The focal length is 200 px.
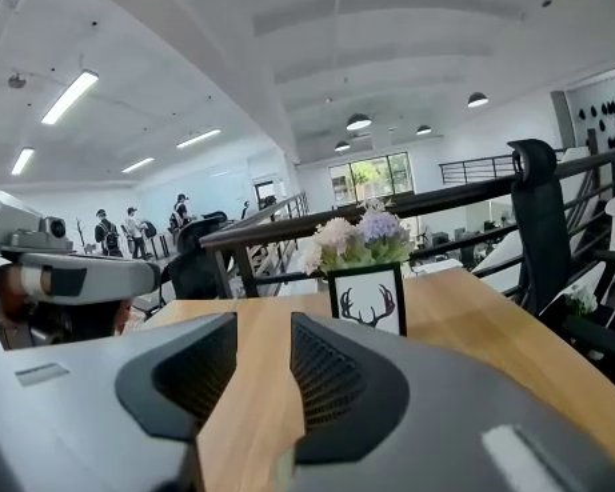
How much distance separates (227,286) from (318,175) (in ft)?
18.446

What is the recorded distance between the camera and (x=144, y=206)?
512.7 centimetres

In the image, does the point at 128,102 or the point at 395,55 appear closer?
the point at 128,102

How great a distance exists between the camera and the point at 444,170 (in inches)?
234.63

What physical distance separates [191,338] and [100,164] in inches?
282.00

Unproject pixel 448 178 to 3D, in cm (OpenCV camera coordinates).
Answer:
(479.8, -208.0, 599.9)

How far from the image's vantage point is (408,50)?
9.176 feet

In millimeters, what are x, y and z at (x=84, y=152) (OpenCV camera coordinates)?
(-5732, -2288, 2899)

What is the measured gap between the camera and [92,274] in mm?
89

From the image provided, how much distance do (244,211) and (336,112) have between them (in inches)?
150.26

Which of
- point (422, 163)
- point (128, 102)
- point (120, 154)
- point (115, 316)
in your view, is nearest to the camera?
point (115, 316)

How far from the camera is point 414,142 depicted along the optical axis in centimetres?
583.5

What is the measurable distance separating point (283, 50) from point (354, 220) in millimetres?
3559

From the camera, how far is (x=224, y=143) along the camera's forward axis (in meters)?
4.863

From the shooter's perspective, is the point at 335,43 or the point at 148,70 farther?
the point at 335,43

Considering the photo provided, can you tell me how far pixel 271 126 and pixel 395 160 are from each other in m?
4.720

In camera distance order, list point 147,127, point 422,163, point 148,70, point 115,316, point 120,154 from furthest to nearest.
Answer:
point 422,163 → point 120,154 → point 147,127 → point 148,70 → point 115,316

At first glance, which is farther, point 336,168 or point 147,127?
point 336,168

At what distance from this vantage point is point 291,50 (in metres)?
2.440

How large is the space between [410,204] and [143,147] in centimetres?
667.9

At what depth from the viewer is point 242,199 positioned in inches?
207.94

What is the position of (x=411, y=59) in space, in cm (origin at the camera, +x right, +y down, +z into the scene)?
(244.8, -380.3, 309.3)

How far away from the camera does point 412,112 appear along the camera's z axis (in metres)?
5.271
